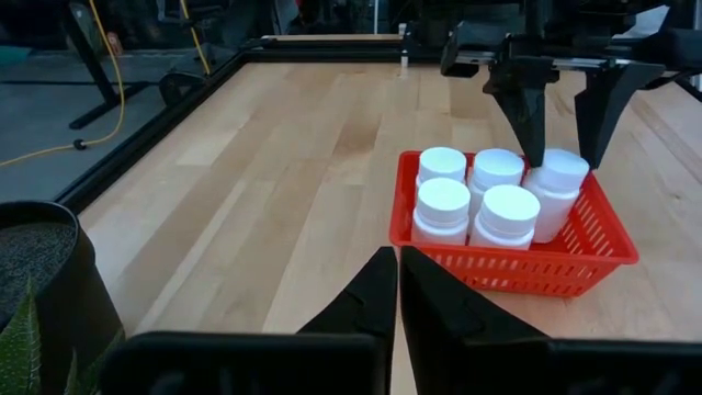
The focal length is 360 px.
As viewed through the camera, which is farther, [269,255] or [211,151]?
[211,151]

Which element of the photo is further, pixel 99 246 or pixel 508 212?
pixel 99 246

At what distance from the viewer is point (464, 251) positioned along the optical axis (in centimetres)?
22.1

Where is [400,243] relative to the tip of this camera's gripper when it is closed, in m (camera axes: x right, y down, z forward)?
(0.020, 0.008, 0.118)

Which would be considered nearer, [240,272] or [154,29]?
[240,272]

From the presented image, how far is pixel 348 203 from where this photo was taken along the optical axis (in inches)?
13.47

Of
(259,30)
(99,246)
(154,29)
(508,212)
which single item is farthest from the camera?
(154,29)

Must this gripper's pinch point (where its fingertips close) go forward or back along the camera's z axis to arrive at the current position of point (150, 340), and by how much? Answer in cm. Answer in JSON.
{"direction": "back", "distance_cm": 7.5}

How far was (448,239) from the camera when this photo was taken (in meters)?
0.237

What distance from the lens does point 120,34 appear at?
2956mm

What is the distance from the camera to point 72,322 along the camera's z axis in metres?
0.192

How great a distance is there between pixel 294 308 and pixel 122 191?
254 millimetres

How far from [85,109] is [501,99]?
2.863 m

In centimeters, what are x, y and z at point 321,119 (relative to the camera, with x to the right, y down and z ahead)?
(-4.4, -11.0, 47.9)

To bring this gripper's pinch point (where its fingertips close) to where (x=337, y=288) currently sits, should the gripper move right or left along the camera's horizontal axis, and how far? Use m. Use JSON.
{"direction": "left", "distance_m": 0.023}

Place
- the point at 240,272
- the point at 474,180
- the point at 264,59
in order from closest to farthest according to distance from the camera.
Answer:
1. the point at 474,180
2. the point at 240,272
3. the point at 264,59

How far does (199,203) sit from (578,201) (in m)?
0.337

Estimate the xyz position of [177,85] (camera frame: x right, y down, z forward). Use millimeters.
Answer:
(-276, -180, 550)

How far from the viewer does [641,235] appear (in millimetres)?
290

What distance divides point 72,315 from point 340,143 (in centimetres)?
30.4

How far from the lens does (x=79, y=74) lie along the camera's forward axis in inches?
111.41

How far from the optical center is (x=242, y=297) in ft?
0.869

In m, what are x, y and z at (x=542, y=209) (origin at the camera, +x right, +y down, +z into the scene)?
(0.137, 0.006, 0.258)

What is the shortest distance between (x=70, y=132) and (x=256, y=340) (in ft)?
8.926

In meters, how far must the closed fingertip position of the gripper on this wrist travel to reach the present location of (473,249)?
0.127

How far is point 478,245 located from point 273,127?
325 mm

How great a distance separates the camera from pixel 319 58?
636 millimetres
